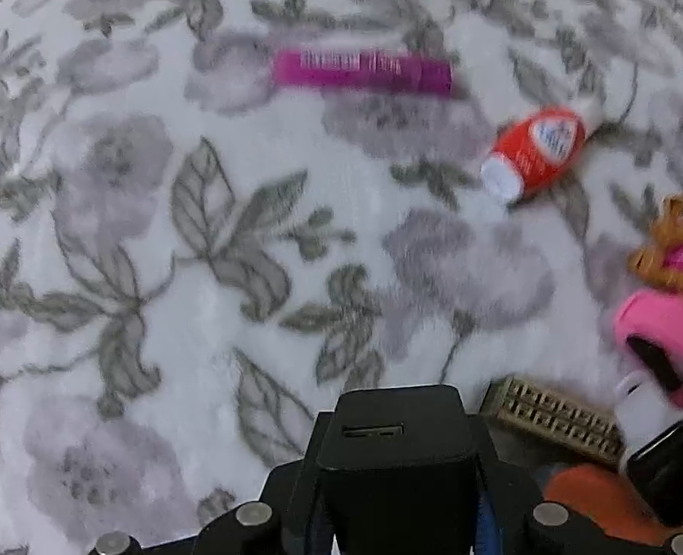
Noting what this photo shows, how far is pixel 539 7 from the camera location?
231 millimetres

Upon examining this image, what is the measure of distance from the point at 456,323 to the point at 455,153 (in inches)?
2.96

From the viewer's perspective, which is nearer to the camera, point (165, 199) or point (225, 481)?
point (225, 481)

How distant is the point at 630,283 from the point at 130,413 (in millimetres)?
212

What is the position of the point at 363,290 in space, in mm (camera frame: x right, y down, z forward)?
(8, 5, 173)

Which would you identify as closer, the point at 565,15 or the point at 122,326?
the point at 122,326

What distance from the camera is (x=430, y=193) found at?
0.19 meters

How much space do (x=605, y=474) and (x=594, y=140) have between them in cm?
15.6

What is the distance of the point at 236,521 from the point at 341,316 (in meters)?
0.10

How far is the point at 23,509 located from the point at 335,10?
27.9cm

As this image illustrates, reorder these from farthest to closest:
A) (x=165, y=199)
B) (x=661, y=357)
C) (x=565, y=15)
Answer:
(x=565, y=15) > (x=165, y=199) > (x=661, y=357)

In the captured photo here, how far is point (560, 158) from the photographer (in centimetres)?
17.7

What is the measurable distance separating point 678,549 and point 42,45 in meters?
0.35

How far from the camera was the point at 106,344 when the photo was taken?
165 mm

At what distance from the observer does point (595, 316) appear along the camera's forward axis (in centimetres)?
17.1

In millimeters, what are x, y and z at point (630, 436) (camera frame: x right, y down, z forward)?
(97, 53, 130)

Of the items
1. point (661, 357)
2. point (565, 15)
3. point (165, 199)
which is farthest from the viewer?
point (565, 15)

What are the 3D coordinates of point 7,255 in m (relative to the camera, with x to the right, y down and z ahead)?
(-0.156, -0.013, 0.176)

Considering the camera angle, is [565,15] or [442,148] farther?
[565,15]

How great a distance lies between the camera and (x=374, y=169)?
0.19m

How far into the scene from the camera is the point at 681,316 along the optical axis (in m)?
0.13

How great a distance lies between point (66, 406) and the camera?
0.514 ft

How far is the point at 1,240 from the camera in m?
0.18
